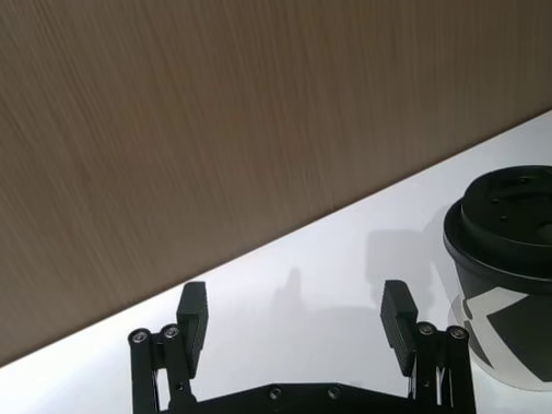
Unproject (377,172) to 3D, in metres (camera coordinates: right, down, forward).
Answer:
(0.111, -0.038, 0.468)

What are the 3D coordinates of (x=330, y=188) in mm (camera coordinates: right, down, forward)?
(57, -19, 446)

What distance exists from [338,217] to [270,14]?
205mm

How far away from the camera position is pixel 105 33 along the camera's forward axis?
0.301 m

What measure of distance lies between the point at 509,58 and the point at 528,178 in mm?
334

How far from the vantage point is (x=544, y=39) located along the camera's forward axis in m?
0.508

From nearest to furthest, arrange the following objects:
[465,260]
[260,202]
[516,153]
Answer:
[465,260]
[260,202]
[516,153]

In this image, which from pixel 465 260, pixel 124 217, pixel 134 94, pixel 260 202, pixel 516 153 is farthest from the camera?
pixel 516 153

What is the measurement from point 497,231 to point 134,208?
27.3 centimetres

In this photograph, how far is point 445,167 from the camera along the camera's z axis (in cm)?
48.3

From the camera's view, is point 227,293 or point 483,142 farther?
point 483,142

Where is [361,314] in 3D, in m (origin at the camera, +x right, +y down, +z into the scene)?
(0.064, 0.081, 0.324)

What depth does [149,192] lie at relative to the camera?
36.0 centimetres

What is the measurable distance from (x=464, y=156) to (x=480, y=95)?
73mm

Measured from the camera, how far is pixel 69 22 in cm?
28.9

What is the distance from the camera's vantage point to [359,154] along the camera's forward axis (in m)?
0.446

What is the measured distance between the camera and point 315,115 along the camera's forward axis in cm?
40.4

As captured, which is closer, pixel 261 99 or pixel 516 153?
pixel 261 99

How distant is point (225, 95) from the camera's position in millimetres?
358

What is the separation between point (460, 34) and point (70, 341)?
0.479 m

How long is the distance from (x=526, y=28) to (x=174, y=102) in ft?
1.359

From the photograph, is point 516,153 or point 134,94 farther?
point 516,153

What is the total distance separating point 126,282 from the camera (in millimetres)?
382
